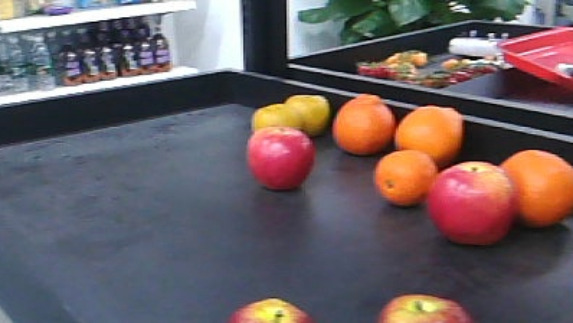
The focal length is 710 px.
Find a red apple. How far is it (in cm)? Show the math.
Location: (471, 201)
Edge pixels: (472, 162), (472, 244)
Size in the image = 244 − 162 = 82 px
Physical size ≈ 9.2 cm
Distance from the camera = focal length × physical size / size in the image = 710 × 9.2 / 82 = 79.7 cm
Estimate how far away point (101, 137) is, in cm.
131.9
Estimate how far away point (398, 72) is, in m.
1.622
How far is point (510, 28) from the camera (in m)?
1.800
